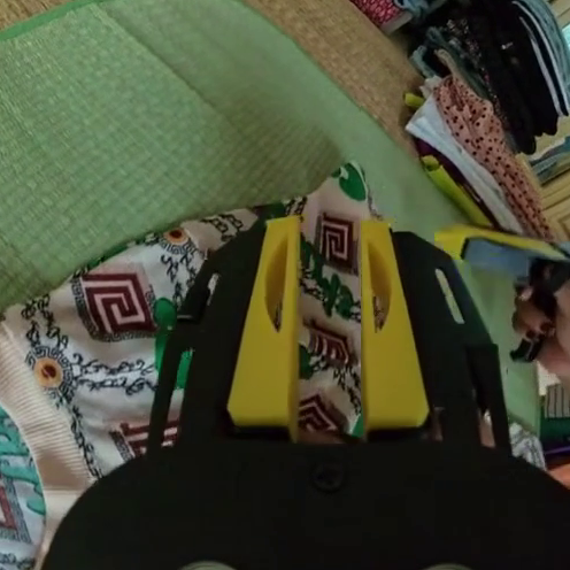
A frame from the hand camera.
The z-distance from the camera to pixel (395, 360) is 3 in.
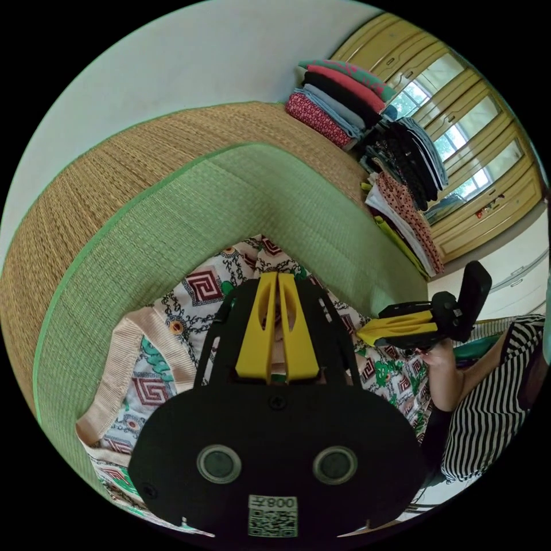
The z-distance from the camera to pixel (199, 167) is 10 in.
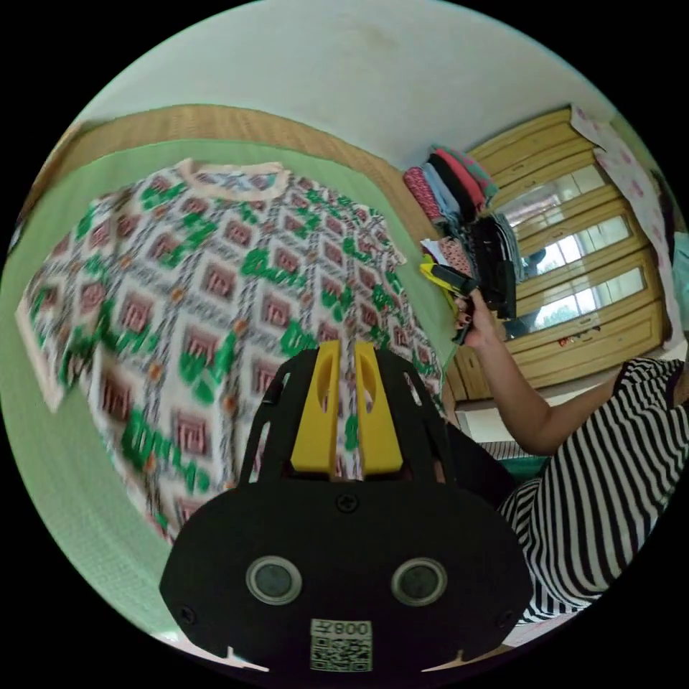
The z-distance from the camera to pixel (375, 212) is 19 in.
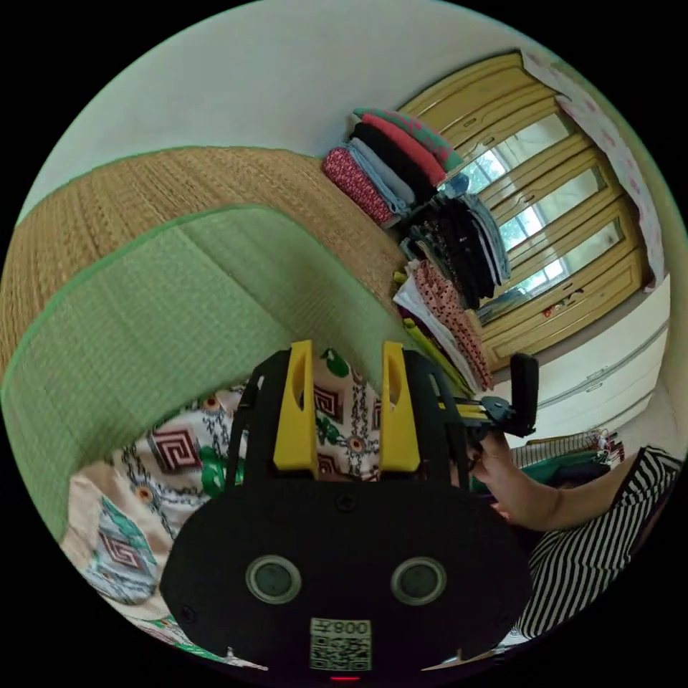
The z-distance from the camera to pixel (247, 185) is 13 in.
